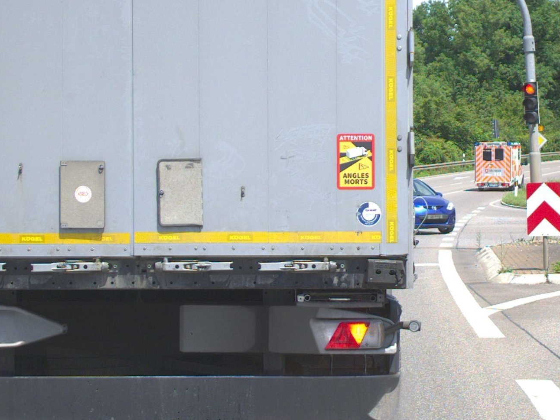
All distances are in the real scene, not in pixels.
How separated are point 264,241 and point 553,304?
1113 centimetres

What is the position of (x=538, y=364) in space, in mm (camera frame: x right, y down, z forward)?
(2088, 1242, 11948)

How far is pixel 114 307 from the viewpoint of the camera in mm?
9165

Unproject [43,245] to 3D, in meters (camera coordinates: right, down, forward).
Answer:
(-1.07, 0.16, 6.76)

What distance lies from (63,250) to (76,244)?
0.21ft

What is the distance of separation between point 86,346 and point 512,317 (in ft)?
31.8

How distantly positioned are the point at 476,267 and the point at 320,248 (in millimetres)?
17971

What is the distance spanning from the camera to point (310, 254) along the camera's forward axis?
22.0 feet

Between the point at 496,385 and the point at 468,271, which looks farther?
the point at 468,271

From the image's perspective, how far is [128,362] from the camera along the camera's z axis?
7.18 meters

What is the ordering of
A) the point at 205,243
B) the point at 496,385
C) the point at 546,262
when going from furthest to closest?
the point at 546,262 > the point at 496,385 > the point at 205,243

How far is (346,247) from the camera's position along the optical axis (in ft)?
21.9

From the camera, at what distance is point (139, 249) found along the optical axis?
6702 millimetres

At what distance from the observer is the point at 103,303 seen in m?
9.05

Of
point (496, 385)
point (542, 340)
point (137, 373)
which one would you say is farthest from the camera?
point (542, 340)

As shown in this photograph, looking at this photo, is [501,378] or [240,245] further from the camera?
[501,378]

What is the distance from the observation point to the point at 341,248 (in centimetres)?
664

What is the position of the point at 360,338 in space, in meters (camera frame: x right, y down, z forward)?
(0.38, 0.61, 7.09)

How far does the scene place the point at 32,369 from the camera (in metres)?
7.35

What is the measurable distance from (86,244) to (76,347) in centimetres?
52

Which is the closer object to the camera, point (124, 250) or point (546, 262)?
point (124, 250)

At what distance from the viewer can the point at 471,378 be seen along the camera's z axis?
36.6ft

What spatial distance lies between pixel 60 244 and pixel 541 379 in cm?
545
